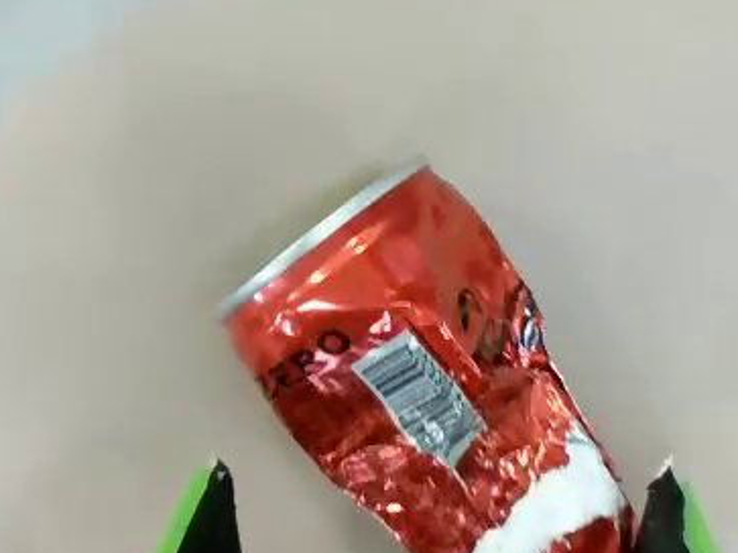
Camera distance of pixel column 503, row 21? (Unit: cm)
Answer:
16.1 centimeters, roughly.
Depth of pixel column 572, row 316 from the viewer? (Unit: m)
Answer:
Its depth is about 0.169 meters.
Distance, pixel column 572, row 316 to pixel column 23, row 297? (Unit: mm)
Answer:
roughly 136 millimeters
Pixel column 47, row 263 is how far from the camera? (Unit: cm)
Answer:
Somewhere near 17.2 centimeters.
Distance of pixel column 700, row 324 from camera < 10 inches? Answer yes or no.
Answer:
yes
